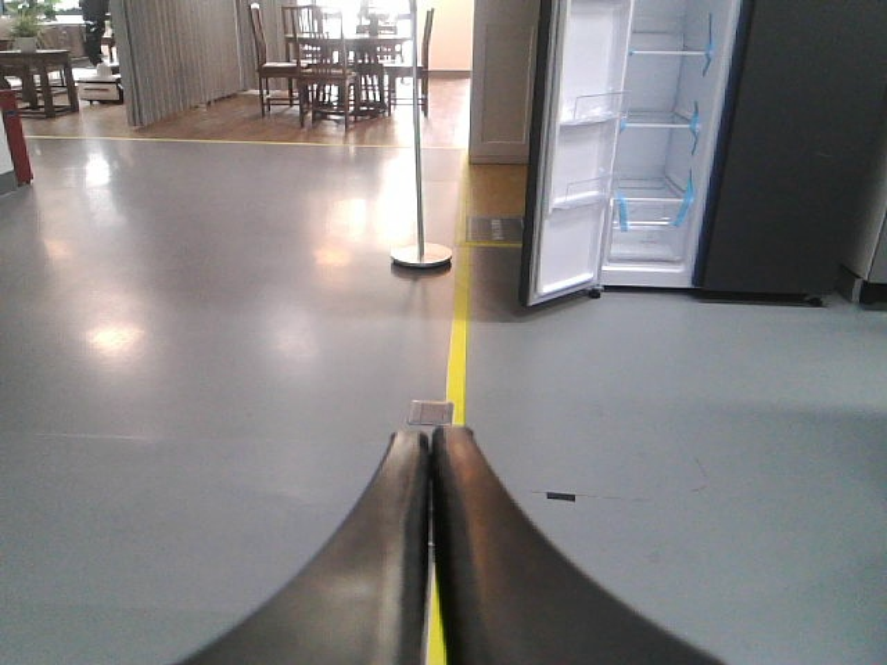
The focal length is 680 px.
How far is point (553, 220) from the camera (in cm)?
228.9
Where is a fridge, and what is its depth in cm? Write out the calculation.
Location: (700, 132)
Edges: (531, 153), (865, 153)
Span in the image = 865 - 531 = 334 px
Physical span ~ 113.9 cm
Depth = focal length * physical span / span in the image = 680 * 113.9 / 334 = 231.9 cm
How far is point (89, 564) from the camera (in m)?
1.333
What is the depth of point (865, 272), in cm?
251.0
